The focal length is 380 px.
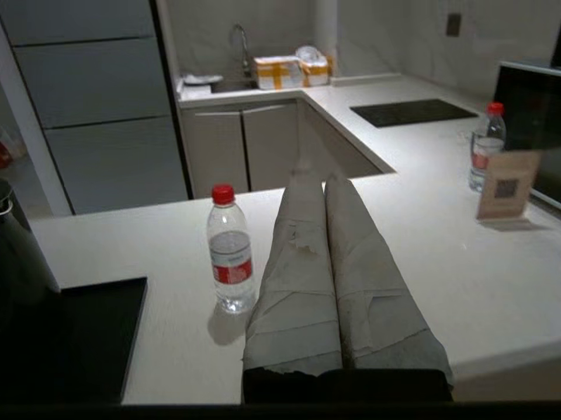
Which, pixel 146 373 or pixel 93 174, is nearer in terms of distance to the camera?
pixel 146 373

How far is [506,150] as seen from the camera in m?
0.917

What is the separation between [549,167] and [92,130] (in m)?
1.846

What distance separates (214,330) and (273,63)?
173.5cm

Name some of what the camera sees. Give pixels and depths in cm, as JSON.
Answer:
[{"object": "bottle", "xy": [229, 251], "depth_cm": 56.2}, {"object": "card stand", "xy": [504, 186], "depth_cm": 77.7}]

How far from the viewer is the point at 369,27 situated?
1960mm

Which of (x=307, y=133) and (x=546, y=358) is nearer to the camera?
(x=546, y=358)

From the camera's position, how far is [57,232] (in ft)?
2.838

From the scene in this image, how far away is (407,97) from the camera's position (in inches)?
68.61

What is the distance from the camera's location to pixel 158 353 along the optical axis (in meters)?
0.555

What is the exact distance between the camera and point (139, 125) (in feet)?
6.184

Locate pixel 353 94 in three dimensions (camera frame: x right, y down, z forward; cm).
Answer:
(37.0, -57.7, 187.8)

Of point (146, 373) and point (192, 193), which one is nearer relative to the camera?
point (146, 373)

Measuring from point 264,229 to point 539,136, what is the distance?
2.148ft

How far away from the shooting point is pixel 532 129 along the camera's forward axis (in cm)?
84.2

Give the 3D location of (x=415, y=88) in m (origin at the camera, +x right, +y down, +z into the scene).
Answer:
(0.682, -0.606, 1.862)

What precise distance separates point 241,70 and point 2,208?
2186 mm

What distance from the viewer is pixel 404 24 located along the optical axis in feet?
6.514
